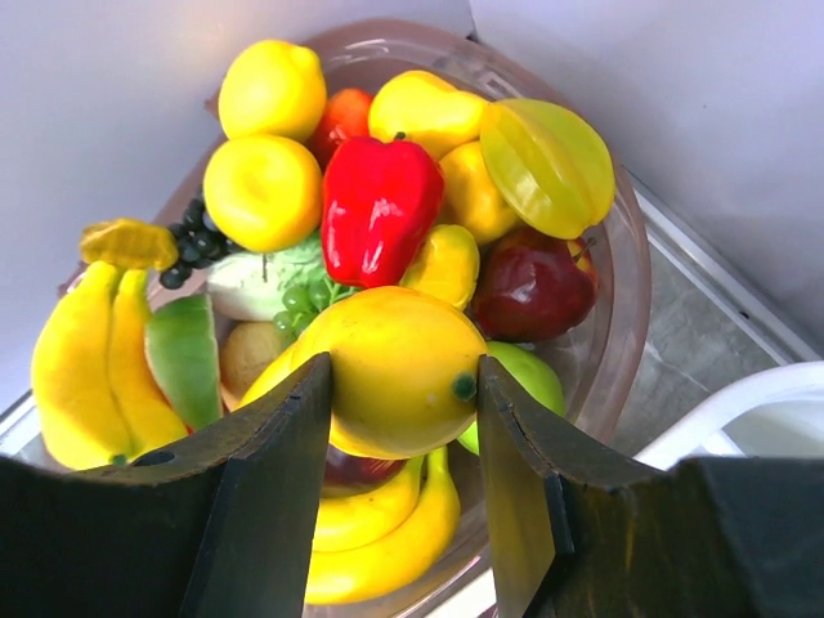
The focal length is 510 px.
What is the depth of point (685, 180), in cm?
36.6
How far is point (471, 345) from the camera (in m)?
0.150
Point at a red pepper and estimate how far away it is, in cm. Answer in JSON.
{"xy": [381, 187], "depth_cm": 28.4}
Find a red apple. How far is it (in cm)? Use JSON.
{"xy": [536, 290], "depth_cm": 31.2}
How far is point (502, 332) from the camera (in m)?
0.335
